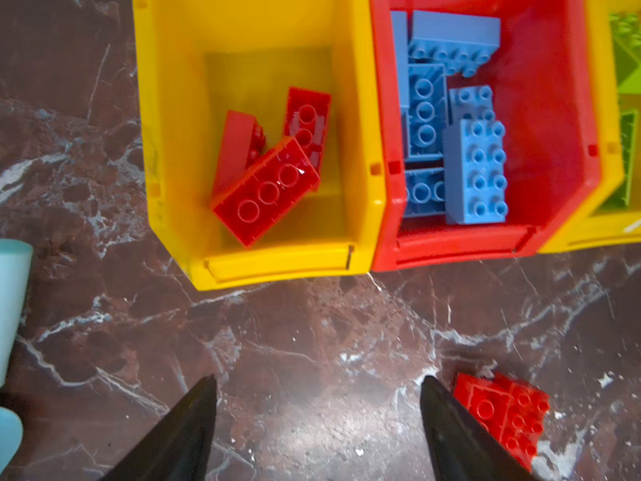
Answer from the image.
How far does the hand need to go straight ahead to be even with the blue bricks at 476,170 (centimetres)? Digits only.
11.5
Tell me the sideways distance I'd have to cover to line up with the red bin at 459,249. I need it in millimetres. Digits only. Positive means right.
+99
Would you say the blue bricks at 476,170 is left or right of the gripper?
right
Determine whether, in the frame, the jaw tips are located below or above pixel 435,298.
below
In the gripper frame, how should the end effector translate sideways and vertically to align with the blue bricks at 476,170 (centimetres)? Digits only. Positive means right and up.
(+10.5, +4.5)
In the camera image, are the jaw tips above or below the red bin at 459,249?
below
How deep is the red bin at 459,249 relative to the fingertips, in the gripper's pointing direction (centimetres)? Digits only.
10.2
